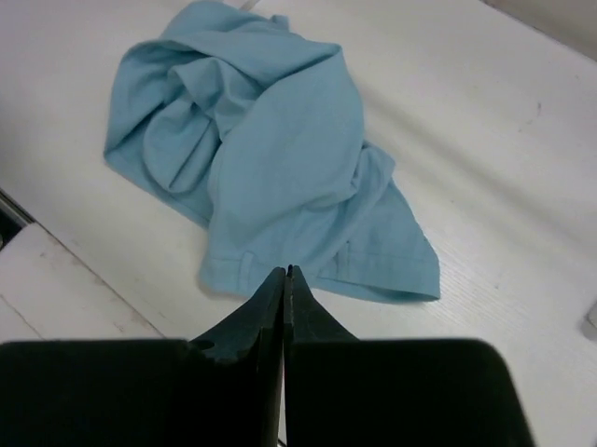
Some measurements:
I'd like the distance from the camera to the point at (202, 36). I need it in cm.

The camera depth at the point at (202, 36) is 44.7 cm.

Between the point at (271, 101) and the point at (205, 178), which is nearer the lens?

For the point at (205, 178) versus the point at (271, 101), closer to the camera is the point at (271, 101).

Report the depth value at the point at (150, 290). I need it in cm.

Relative to the camera, the point at (150, 290) sits at a depth of 47.1 cm.

